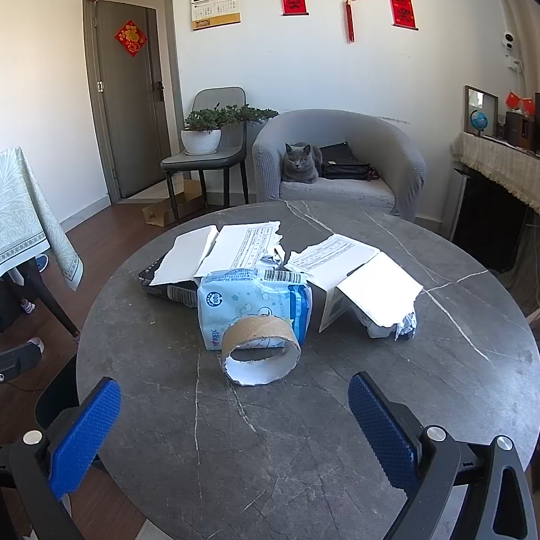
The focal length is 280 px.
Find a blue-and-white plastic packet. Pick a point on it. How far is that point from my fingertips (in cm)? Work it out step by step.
Where the fingertips would meet: at (236, 372), depth ≈ 12.9 cm
Blue-and-white plastic packet: at (235, 294), depth ≈ 18.3 cm
Ahead = object depth − fingertip depth = 18.3 − 12.9 = 5.4 cm
Right of the fingertips ≈ 0.0 cm
Down from the fingertips ≈ -3.7 cm
Total distance = √(ahead² + right² + down²) = √(5.4² + 0.0² + (-3.7)²) = 6.5 cm
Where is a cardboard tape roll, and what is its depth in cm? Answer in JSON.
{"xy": [251, 332], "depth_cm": 15.7}
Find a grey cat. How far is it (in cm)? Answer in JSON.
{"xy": [302, 161], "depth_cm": 97.5}
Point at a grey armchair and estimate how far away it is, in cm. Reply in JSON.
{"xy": [376, 140], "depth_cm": 109.0}
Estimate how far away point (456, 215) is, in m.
1.105
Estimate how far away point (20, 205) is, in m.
0.510
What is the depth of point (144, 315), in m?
0.249
